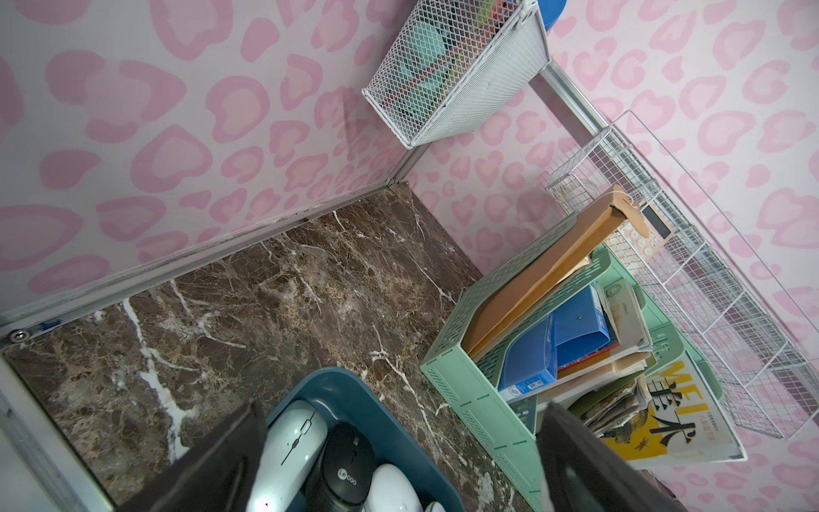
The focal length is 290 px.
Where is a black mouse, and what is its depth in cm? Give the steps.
Pixel: (339, 481)
Edges: (317, 462), (370, 486)
Apparent span = √((370 - 317)² + (486 - 462)²) = 58 px
Physical span ≈ 5.6 cm
Depth = focal length · physical span / apparent span = 290 · 5.6 / 58 = 28.0 cm
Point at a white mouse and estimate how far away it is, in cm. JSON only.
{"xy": [297, 434], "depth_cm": 28.1}
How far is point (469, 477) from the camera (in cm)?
41.3
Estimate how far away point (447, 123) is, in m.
0.386
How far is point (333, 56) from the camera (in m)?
0.341
